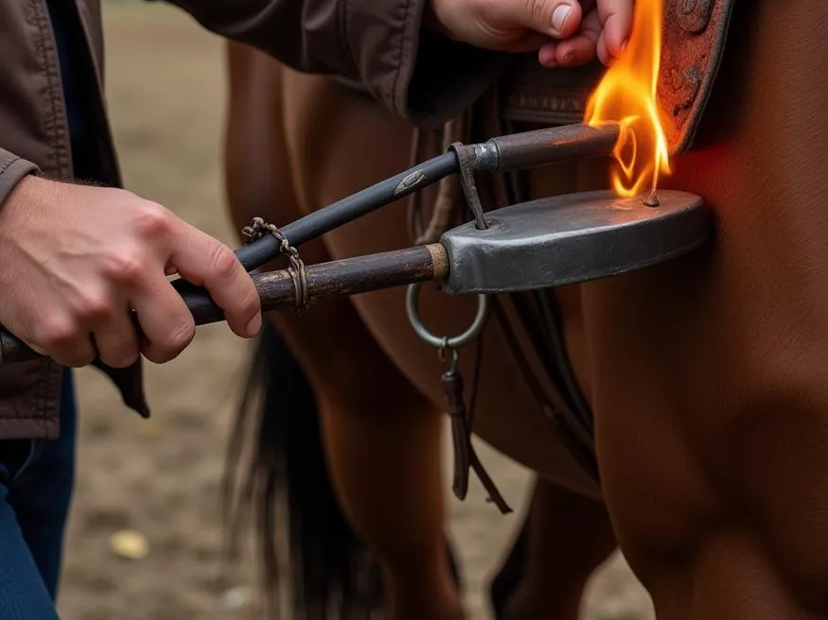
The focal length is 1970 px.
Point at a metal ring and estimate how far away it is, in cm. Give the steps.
Position in the image: (434, 337)
Endpoints: (407, 313), (481, 329)
Size in pixels = √((481 − 407)² + (329 − 313)²) = 76 px
Actual size ≈ 4.5 cm
Depth = focal length × actual size ÷ size in pixels = 1970 × 4.5 ÷ 76 = 116.6 cm
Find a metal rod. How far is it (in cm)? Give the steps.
Position in the image: (432, 175)
Endpoints: (176, 287), (618, 129)
Size in pixels = √((618 − 176)² + (287 − 129)²) = 469 px
Actual size ≈ 24.2 cm
Depth = focal length × actual size ÷ size in pixels = 1970 × 24.2 ÷ 469 = 101.7 cm
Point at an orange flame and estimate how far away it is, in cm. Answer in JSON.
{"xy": [636, 86], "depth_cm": 105.3}
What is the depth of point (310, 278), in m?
0.95
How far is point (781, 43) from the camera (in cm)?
98.7
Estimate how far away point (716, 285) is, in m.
1.01
